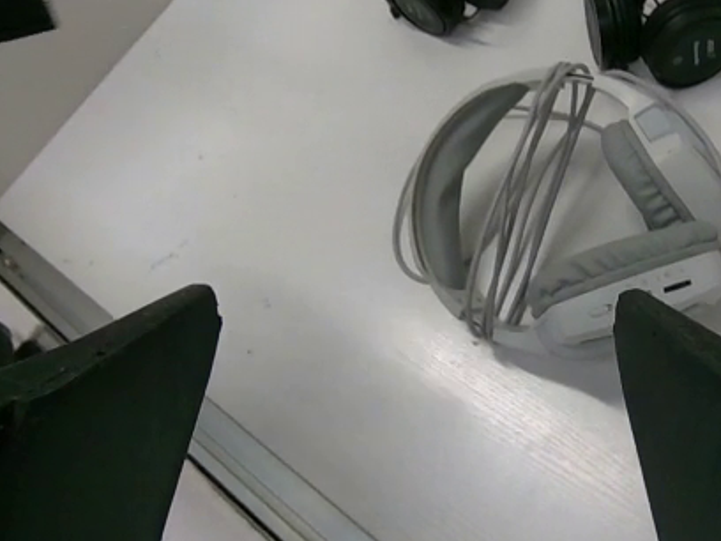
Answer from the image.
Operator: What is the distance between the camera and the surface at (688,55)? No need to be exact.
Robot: 46 centimeters.
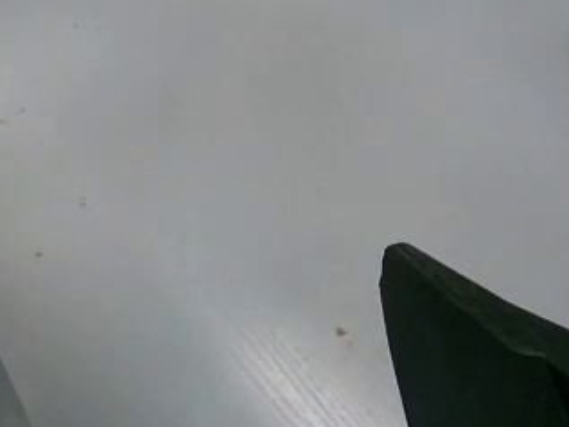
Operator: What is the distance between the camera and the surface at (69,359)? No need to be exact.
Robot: 35 centimeters.
